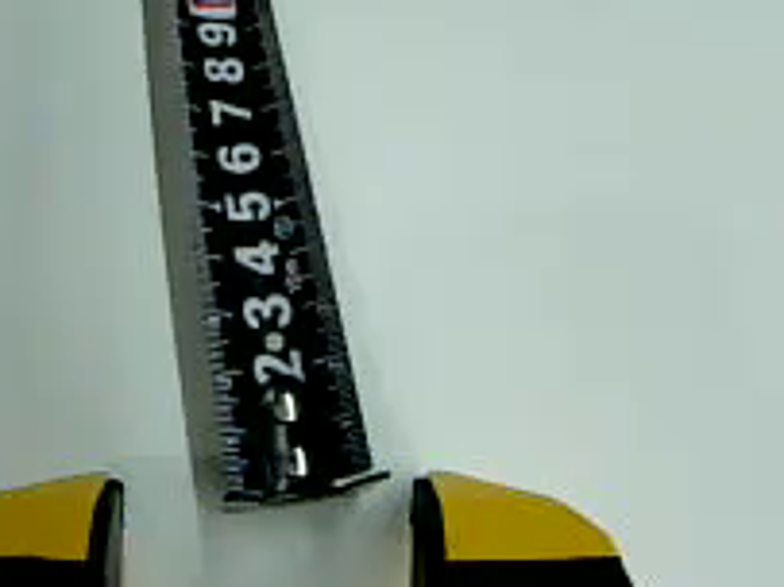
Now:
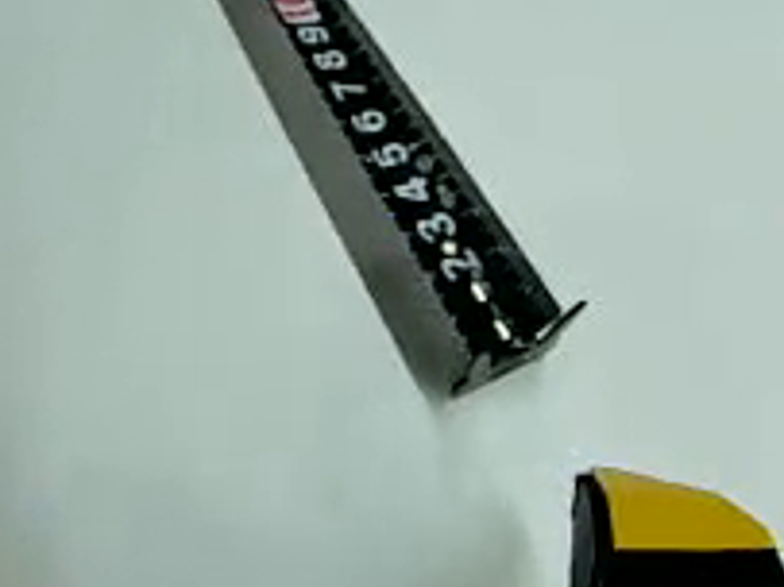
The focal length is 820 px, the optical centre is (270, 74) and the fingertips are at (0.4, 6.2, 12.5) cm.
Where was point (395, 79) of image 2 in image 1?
[289, 113]
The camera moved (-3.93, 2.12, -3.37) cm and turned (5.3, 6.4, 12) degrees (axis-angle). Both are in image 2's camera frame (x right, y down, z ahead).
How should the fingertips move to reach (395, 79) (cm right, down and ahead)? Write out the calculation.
Match in image 1: (289, 113)
Lens distortion: small
Without the rotation = (289, 113) rotated by (-5.3, -6.4, -12) degrees = (213, 194)
Shift in x = 213 − 395 = -182 px
Pixels from centre = 213 − 270 = -57 px
Depth = (focal length × move right − pixels from centre × move ahead) ÷ shift = (820 × (-3.93) − (-57) × (-3.37)) ÷ (-182) = (-3222.6 − 192.09) ÷ (-182) = -3414.69 ÷ (-182) = 18.8 cm
Right of the camera = (x − centre x) × depth ÷ focal length = (395 − 270) × 18.8 ÷ 820 = 2.9 cm
Down from the camera = (y − centre y) × depth ÷ focal length = (79 − 74) × 18.8 ÷ 820 = 0.1 cm
From the fingertips = (right, down, depth) − fingertips = (2.9, 0.1, 18.8) − (0.4, 6.2, 12.5) = (2.5, -6.1, 6.3) cm
Between the fingers? no
